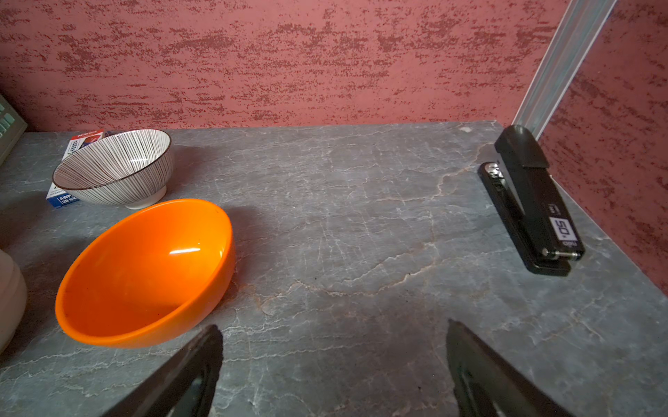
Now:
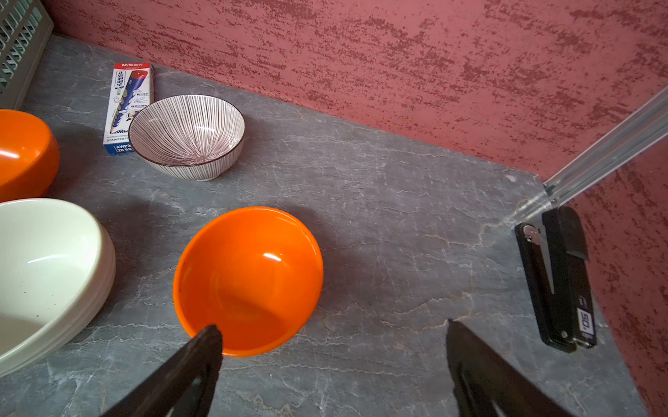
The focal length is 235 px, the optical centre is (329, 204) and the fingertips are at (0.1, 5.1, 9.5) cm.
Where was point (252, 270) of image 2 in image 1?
[162, 269]
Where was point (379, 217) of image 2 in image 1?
[325, 196]
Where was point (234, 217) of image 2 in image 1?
[140, 217]
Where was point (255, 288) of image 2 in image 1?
[166, 287]
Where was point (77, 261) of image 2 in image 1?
out of view
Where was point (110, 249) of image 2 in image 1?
[16, 282]
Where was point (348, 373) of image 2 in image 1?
[289, 356]
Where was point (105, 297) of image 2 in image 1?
[11, 334]
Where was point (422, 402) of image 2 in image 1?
[383, 371]
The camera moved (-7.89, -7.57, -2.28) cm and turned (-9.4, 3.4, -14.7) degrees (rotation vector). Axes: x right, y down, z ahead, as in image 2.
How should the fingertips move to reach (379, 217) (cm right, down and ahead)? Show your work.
Same point in image 1: (325, 196)
Lens distortion: small
Without the rotation = (325, 196) rotated by (9.4, -3.4, 14.7) degrees = (318, 155)
Parallax in y = 155 − 217 = -62 px
Pixels from centre = 155 − 204 = -49 px
Depth = (focal length × move down − pixels from centre × move ahead) ÷ parallax = (235 × (-7.57) − (-49) × (-2.28)) ÷ (-62) = (-1778.95 − 111.72) ÷ (-62) = -1890.67 ÷ (-62) = 30.5 cm
Right of the camera ≈ 6.4 cm
Down from the camera ≈ 1.5 cm
Offset = (right, down, depth) − fingertips = (6.4, 1.5, 30.5) − (0.1, 5.1, 9.5) = (6.3, -3.6, 21.0) cm
If I closed now, would that point be between the fingertips? no
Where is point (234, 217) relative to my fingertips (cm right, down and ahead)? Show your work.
Same point in image 1: (140, 217)
Lens distortion: small
Without the rotation = (140, 217) rotated by (9.4, -3.4, 14.7) degrees = (120, 124)
Parallax in x = 120 − 234 = -114 px
Pixels from centre = 120 − 329 = -209 px
Depth = (focal length × move right − pixels from centre × move ahead) ÷ parallax = (235 × (-7.89) − (-209) × (-2.28)) ÷ (-114) = (-1854.15 − 476.52) ÷ (-114) = -2330.67 ÷ (-114) = 20.4 cm
Right of the camera = (x − centre x) × depth ÷ focal length = (234 − 329) × 20.4 ÷ 235 = -8.2 cm
Down from the camera = (y − centre y) × depth ÷ focal length = (217 − 204) × 20.4 ÷ 235 = 1.1 cm
Offset = (right, down, depth) − fingertips = (-8.2, 1.1, 20.4) − (0.1, 5.1, 9.5) = (-8.3, -4.0, 10.9) cm
If I closed now, would that point be between the fingertips? no
